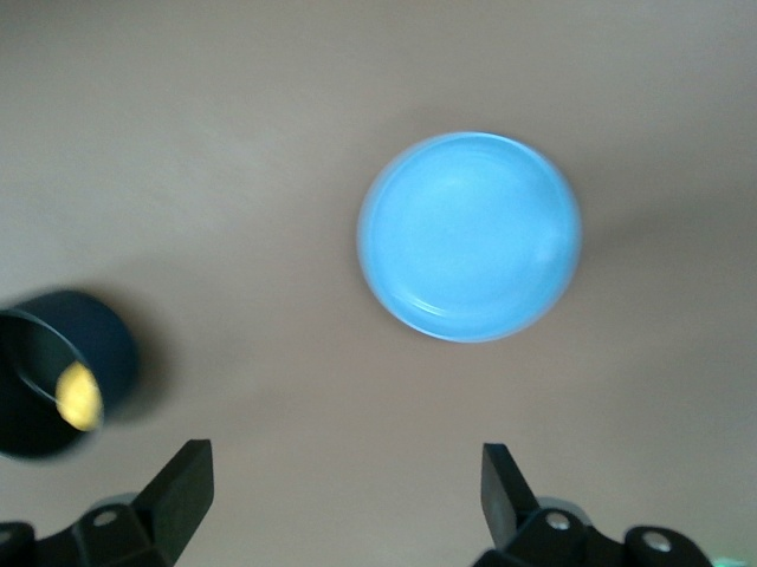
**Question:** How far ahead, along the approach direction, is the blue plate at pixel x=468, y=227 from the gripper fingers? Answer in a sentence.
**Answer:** Projected onto the approach axis, the distance from the fingertips to the blue plate at pixel x=468, y=227 comes to 29.0 cm.

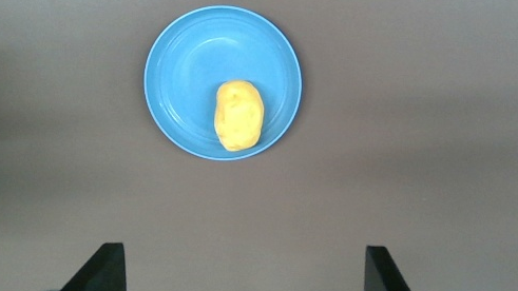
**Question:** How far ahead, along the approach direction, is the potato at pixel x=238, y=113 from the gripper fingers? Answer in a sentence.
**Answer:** Projected onto the approach axis, the distance from the fingertips to the potato at pixel x=238, y=113 comes to 33.8 cm.

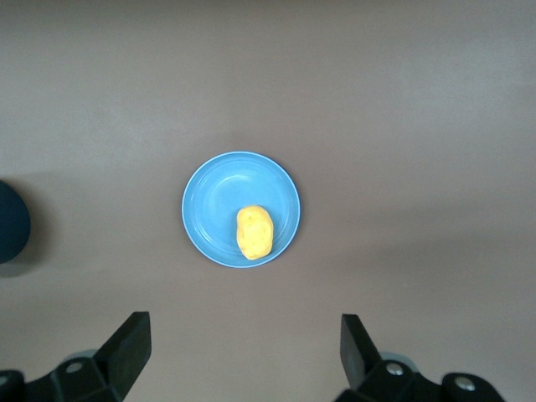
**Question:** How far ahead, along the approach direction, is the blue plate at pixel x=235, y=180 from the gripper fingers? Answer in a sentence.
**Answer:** Projected onto the approach axis, the distance from the fingertips to the blue plate at pixel x=235, y=180 comes to 40.2 cm.

